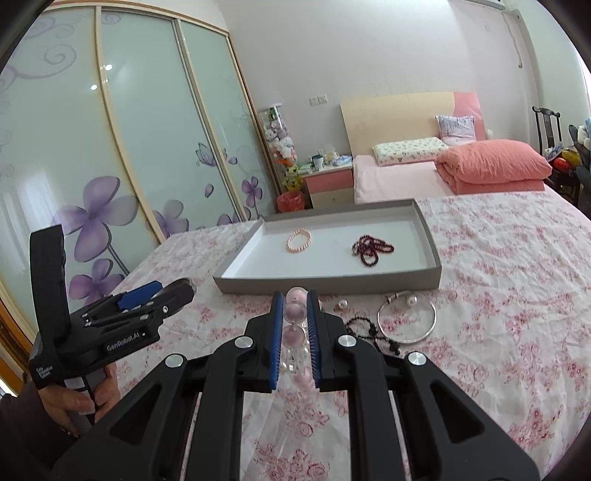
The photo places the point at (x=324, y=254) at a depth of 0.372m.
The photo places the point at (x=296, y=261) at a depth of 0.379m.
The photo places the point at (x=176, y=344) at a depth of 0.276m.
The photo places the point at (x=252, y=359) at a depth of 0.068m.
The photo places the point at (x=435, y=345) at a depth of 0.177m.
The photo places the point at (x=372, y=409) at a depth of 0.042m.
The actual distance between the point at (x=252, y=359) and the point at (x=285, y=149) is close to 2.230m.
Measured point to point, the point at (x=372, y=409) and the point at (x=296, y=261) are 0.337m apart.
